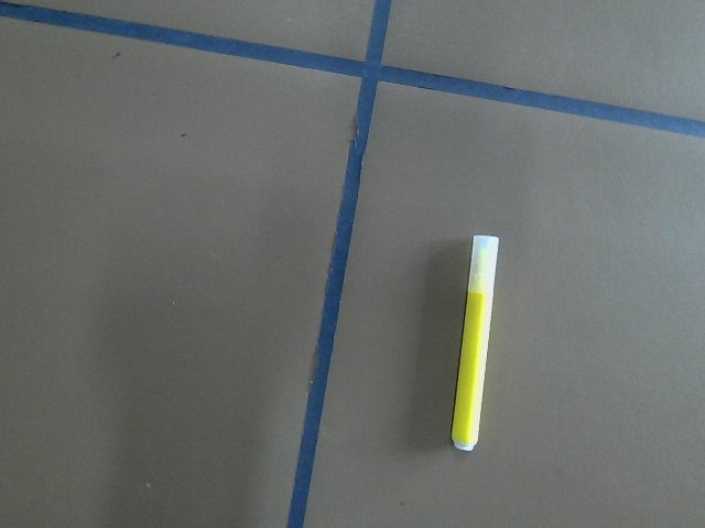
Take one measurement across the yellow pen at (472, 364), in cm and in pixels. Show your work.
Physical size ≈ 13.3 cm
Edges: (463, 449), (486, 235)
Size in pixels = √((486 - 463)² + (449 - 235)²) = 215 px
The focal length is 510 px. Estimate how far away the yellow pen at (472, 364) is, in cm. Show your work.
Depth = focal length × physical size / size in pixels = 510 × 13.3 / 215 = 31.5 cm
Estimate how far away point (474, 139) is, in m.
0.328
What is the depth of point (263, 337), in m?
0.322
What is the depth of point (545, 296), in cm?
32.9
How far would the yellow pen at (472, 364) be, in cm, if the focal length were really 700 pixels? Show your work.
Depth = focal length × physical size / size in pixels = 700 × 13.3 / 215 = 43.3 cm
